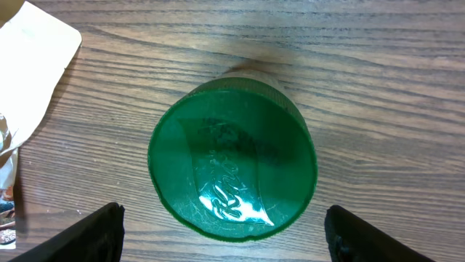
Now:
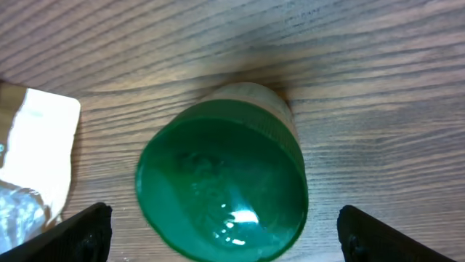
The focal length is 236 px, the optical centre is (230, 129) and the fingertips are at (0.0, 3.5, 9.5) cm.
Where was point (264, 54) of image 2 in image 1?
[288, 52]
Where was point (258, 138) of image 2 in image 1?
[291, 126]
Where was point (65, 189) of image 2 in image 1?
[35, 123]
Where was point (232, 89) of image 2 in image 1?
[257, 75]
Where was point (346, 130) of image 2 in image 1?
[335, 145]
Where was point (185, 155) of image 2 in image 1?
[215, 121]
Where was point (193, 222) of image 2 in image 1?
[198, 187]
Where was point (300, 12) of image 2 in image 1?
[333, 25]
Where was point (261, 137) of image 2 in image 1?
[295, 126]
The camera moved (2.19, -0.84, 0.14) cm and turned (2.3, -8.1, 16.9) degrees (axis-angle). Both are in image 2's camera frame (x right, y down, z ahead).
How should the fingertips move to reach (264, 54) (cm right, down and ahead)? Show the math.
Match in image 1: (288, 52)
Lens distortion: small
Without the rotation = (288, 52) rotated by (-2.3, 8.1, -16.9) degrees = (299, 41)
Disparity in x = 299 - 264 = 35 px
Pixels from centre = 299 - 230 = 69 px
Depth = (focal length * move right - pixels from centre * move ahead) / disparity = (236 * 2.19 - 69 * 0.14) / 35 = (516.84 - 9.66) / 35 = 507.18 / 35 = 14.5 cm
Right of the camera = (x - centre x) * depth / focal length = (264 - 230) * 14.5 / 236 = 2.1 cm
Down from the camera = (y - centre y) * depth / focal length = (54 - 129) * 14.5 / 236 = -4.6 cm
From the fingertips = (right, down, depth) - fingertips = (2.1, -4.6, 14.5) - (0.0, 3.5, 9.5) = (2.1, -8.1, 5.0) cm
Is that point where the fingertips would close? no
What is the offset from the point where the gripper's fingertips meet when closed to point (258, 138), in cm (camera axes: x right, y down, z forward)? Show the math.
Match in image 1: (291, 126)
Lens distortion: small
Without the rotation = (291, 126) rotated by (-2.3, 8.1, -16.9) degrees = (325, 112)
Disparity in x = 325 - 258 = 67 px
Pixels from centre = 325 - 230 = 95 px
Depth = (focal length * move right - pixels from centre * move ahead) / disparity = (236 * 2.19 - 95 * 0.14) / 67 = (516.84 - 13.3) / 67 = 503.54 / 67 = 7.5 cm
Right of the camera = (x - centre x) * depth / focal length = (258 - 230) * 7.5 / 236 = 0.9 cm
Down from the camera = (y - centre y) * depth / focal length = (138 - 129) * 7.5 / 236 = 0.3 cm
From the fingertips = (right, down, depth) - fingertips = (0.9, 0.3, 7.5) - (0.0, 3.5, 9.5) = (0.9, -3.2, -2.0) cm
Is that point where the fingertips would close? no
